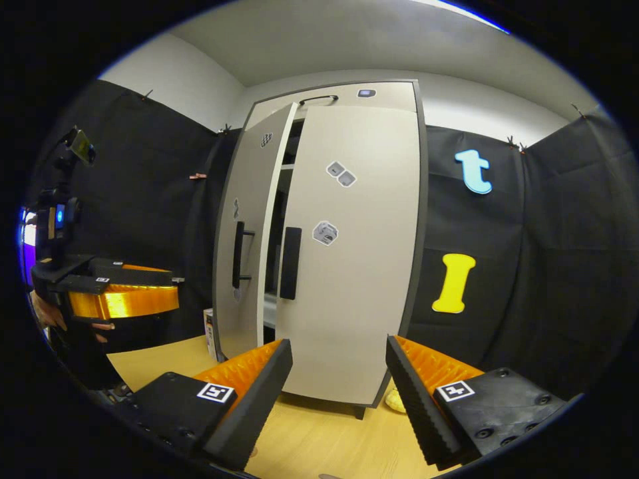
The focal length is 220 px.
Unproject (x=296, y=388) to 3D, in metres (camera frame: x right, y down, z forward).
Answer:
(-0.060, 0.380, 0.368)

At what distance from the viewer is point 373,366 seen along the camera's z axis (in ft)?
1.092

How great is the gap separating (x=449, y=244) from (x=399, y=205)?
631 millimetres

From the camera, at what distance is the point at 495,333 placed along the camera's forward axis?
68.3 cm

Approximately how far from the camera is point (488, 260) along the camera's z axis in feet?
2.415

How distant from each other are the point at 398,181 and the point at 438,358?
33.4 cm

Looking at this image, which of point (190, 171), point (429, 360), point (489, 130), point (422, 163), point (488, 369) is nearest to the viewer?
point (429, 360)

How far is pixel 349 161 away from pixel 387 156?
7.3 centimetres

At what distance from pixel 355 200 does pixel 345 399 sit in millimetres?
476

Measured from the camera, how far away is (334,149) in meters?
0.382

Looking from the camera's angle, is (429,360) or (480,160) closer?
(429,360)

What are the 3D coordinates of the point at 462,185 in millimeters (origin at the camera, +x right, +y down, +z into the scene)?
(652, -287, 790)

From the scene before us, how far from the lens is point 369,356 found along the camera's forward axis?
33.7cm

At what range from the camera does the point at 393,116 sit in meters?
0.362

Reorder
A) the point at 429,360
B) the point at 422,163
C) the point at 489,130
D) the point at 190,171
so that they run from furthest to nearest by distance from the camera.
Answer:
the point at 190,171, the point at 489,130, the point at 422,163, the point at 429,360

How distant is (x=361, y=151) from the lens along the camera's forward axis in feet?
1.211

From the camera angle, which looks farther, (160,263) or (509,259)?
(160,263)

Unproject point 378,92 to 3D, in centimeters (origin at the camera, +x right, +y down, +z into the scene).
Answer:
(14.0, -42.9, 40.7)

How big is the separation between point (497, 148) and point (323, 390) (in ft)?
4.507

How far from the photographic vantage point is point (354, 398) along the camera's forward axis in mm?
335

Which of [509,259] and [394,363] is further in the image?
[509,259]

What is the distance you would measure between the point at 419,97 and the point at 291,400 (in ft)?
3.460

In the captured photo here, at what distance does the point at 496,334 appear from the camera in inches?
26.86
